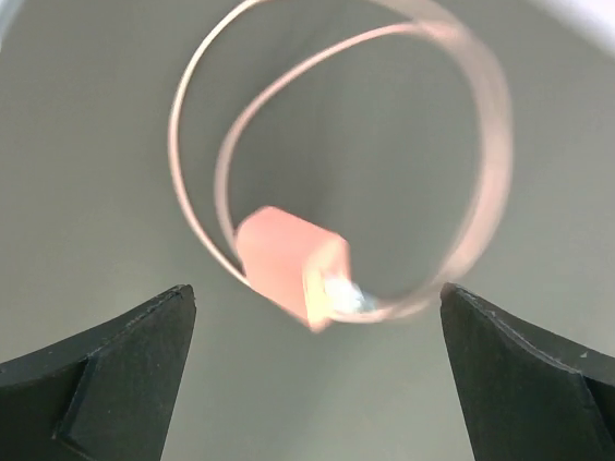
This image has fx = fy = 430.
please estimate depth for pixel [135, 180]
Measure in mm. Roughly is fine.
Approximately 218 mm.
Range to pixel [193, 170]? Measure in mm. Roughly is fine.
Somewhere near 221 mm.
For this image, determine the depth of pixel [480, 259]. Measure in mm. Roughly is fine.
It's about 241 mm away.
So how far away from us is pixel [272, 320] in this picture? Measure in mm. Roughly is fine.
It's 228 mm away.
Quick one: depth of pixel [185, 155]? Measure in mm. Roughly is fine.
Looks like 220 mm.
Range to pixel [69, 424]? Measure in mm. Roughly is fine.
About 76 mm.
